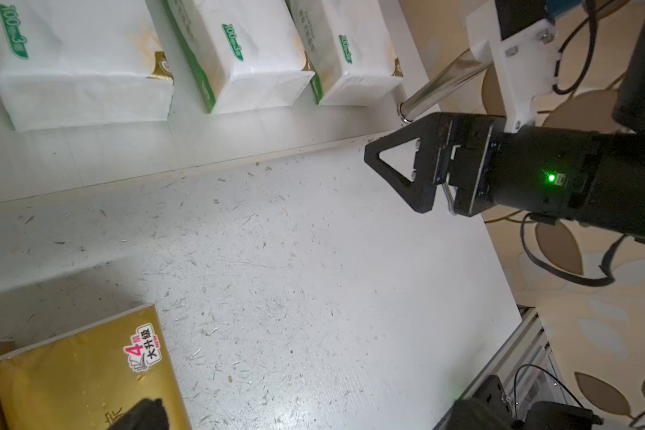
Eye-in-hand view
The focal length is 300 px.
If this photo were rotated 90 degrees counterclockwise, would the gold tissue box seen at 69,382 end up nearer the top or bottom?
bottom
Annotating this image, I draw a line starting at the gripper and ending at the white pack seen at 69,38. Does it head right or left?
left
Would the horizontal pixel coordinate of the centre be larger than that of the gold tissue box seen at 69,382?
yes
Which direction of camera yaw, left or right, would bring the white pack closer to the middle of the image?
left
